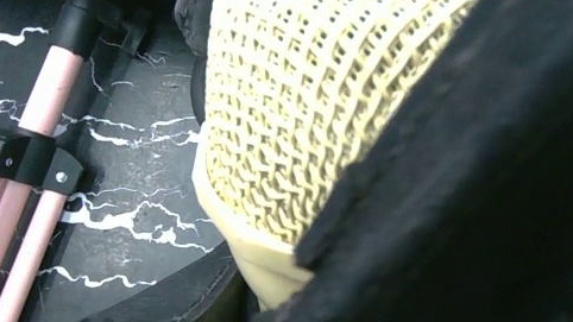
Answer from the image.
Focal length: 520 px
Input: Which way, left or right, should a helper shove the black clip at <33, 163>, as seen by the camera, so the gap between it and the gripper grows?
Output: left
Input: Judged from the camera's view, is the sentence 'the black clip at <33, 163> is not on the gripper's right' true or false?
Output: true
